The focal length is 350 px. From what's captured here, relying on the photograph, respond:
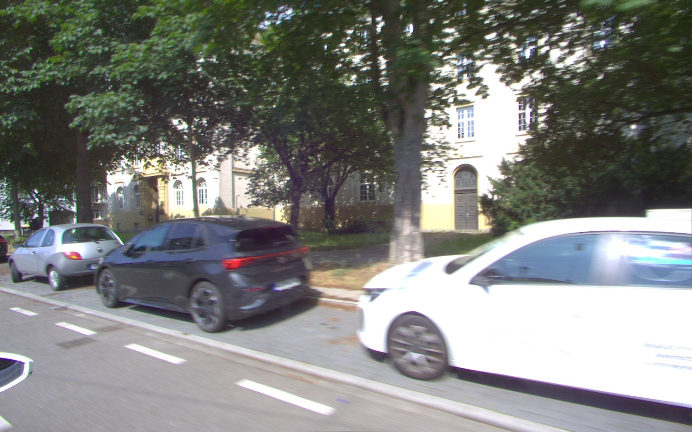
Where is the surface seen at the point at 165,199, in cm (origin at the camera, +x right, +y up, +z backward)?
(-1655, 199, -3236)

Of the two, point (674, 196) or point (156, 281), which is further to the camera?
point (674, 196)

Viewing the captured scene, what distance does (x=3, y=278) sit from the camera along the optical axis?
974cm

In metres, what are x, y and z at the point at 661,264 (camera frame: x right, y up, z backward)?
(2.27, -0.29, -2.54)

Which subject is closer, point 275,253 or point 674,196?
point 275,253

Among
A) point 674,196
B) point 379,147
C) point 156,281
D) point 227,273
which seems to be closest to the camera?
point 227,273

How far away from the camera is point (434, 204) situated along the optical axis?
2618 centimetres

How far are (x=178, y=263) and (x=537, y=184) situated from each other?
18.3 meters

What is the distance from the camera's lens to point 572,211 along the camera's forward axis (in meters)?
16.2

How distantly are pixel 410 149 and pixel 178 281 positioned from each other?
4922 millimetres

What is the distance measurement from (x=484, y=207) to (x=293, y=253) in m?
16.9

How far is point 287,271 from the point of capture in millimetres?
5197

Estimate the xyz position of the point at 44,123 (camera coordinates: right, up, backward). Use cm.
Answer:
(-962, 304, -1126)

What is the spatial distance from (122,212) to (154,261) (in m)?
37.6

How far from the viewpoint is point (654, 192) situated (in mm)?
14099

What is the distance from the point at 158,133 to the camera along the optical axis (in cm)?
897

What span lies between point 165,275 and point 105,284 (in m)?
2.04

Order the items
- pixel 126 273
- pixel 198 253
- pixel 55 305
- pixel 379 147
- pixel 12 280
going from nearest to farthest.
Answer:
pixel 198 253 → pixel 126 273 → pixel 55 305 → pixel 12 280 → pixel 379 147

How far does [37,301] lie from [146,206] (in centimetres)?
3020

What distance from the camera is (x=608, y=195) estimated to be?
1493cm

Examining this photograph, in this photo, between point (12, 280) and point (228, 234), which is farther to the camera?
point (12, 280)

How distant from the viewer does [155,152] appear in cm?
1780

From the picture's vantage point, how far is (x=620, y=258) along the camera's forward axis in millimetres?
2649
